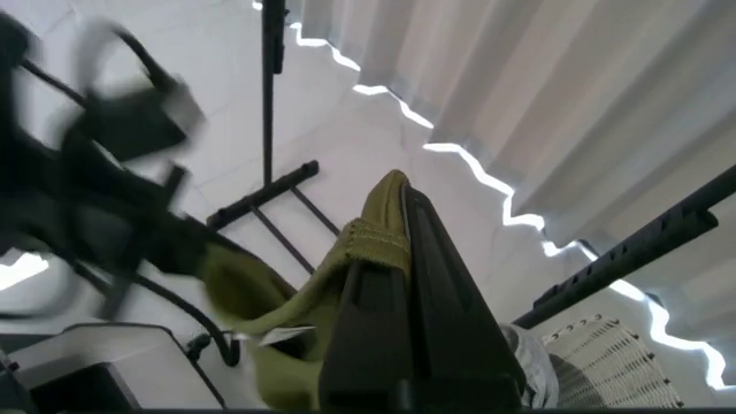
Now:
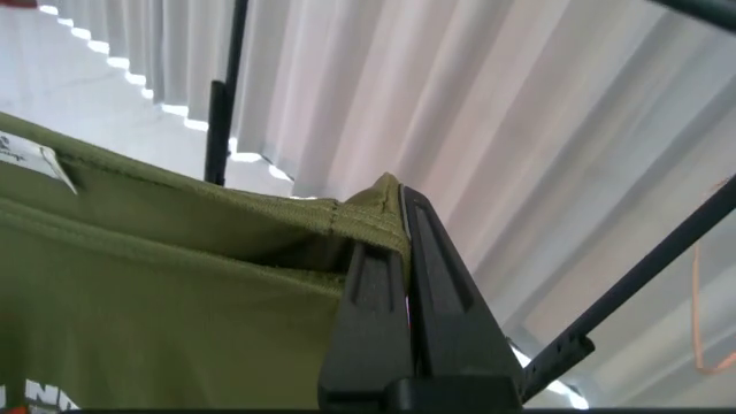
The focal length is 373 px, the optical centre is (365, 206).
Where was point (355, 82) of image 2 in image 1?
out of view
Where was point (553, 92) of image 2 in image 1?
out of view
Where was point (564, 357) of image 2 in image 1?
[670, 235]
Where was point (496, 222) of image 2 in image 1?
[590, 108]
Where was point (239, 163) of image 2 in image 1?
[304, 49]
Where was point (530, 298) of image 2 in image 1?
[620, 197]
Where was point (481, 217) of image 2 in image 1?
[572, 103]
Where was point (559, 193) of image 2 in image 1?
[684, 67]
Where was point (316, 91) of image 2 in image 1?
out of view
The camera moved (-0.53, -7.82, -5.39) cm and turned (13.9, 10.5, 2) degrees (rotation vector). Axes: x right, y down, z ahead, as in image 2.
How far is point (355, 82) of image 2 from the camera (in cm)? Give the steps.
Same point in image 1: out of view, so can't triangulate
Depth by eye ~ 140.1 cm
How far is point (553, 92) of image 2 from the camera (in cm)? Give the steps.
Same point in image 1: out of view, so can't triangulate
Depth by eye ~ 102.3 cm
